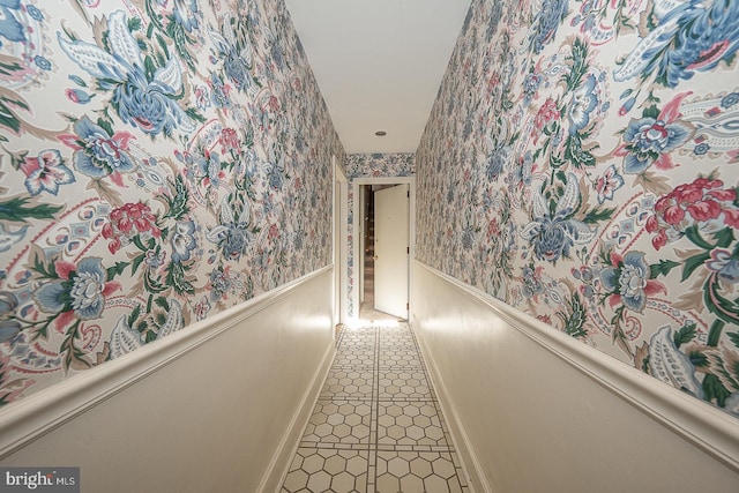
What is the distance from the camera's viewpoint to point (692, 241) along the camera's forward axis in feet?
1.45

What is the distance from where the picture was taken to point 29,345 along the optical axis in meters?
0.43

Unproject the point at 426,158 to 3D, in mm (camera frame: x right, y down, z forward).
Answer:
(599, -920, 2936)

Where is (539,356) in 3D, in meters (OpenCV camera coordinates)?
(0.50, 0.32, 0.81)

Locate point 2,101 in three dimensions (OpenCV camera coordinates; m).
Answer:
(-0.52, -0.21, 0.39)

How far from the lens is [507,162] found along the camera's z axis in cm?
102

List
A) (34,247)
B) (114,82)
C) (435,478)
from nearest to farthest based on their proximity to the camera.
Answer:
(34,247), (114,82), (435,478)

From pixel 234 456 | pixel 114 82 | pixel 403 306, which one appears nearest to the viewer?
pixel 114 82

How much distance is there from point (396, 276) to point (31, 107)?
12.9 feet

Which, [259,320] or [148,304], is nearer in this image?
[148,304]

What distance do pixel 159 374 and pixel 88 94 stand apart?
0.60m

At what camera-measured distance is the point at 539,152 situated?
2.71 feet

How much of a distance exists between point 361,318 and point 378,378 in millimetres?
1824

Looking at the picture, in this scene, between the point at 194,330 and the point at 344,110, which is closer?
the point at 194,330

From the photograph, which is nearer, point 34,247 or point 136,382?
point 34,247

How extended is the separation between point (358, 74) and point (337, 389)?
95.4 inches

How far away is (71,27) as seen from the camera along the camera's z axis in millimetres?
479

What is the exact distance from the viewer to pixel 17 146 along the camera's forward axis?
0.41 m

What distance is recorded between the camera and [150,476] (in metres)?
0.64

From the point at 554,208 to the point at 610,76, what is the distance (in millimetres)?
302

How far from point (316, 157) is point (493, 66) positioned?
141 cm

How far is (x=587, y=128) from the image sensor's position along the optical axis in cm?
64

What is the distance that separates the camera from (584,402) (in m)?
0.65
